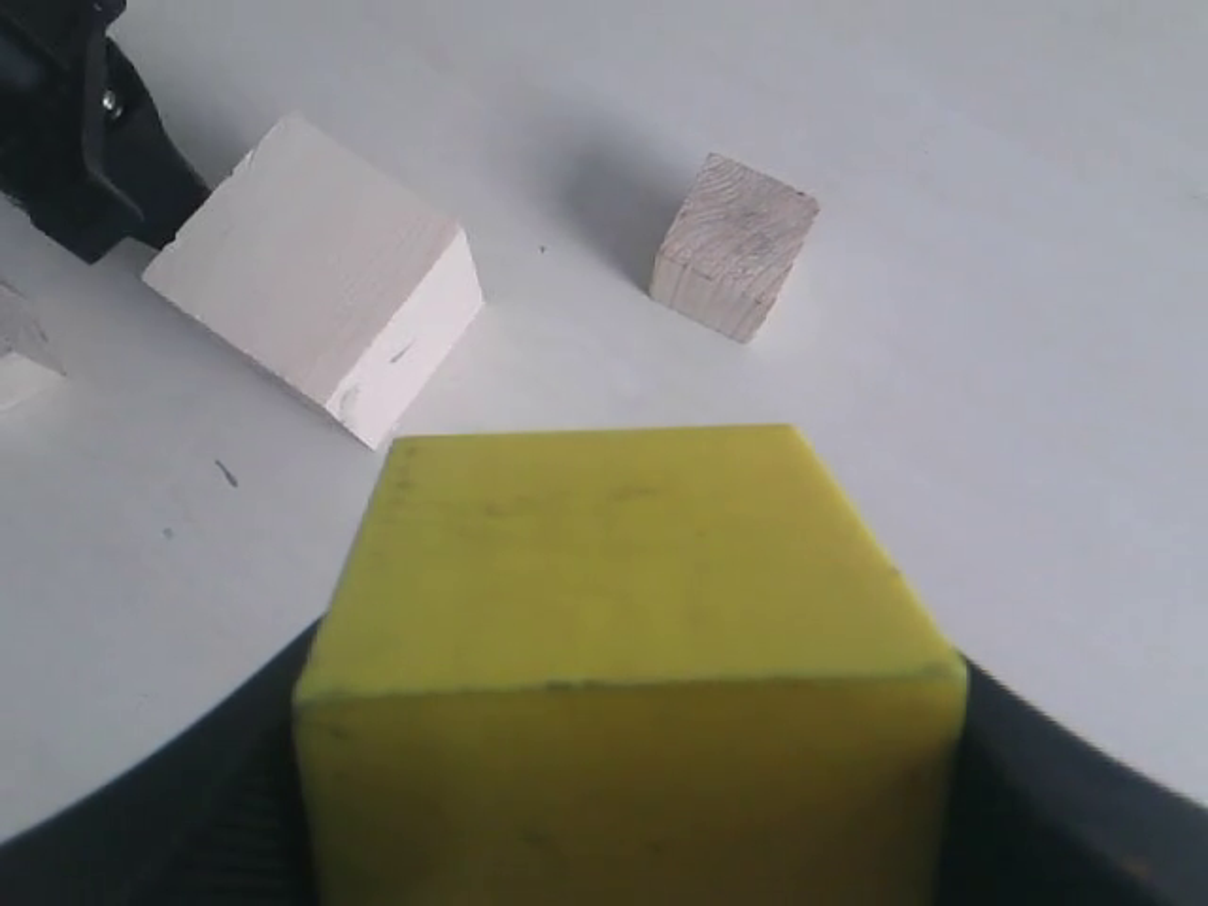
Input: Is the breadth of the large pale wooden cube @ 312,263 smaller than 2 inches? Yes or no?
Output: No.
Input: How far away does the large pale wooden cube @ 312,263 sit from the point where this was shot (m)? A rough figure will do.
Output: Roughly 0.32 meters.
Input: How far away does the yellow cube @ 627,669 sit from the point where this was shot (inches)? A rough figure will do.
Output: Roughly 3 inches.
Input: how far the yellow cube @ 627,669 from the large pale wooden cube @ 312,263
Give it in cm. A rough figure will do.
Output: Roughly 28 centimeters.
